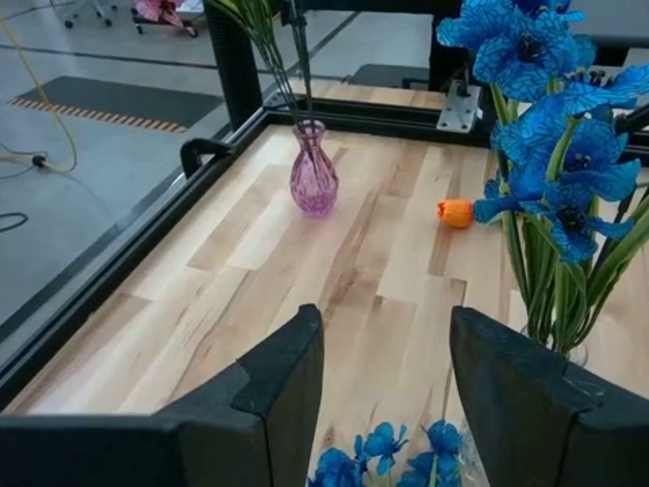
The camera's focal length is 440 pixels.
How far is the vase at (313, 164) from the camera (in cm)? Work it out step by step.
Physical size ≈ 11.4 cm
Opposite edges: (313, 121), (313, 215)
Apparent size = 215 - 121 = 94 px
Distance = focal length × physical size / apparent size = 440 × 11.4 / 94 = 53.4 cm
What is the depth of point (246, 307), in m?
0.448
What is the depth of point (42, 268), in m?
1.780
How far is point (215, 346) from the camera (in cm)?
41.4
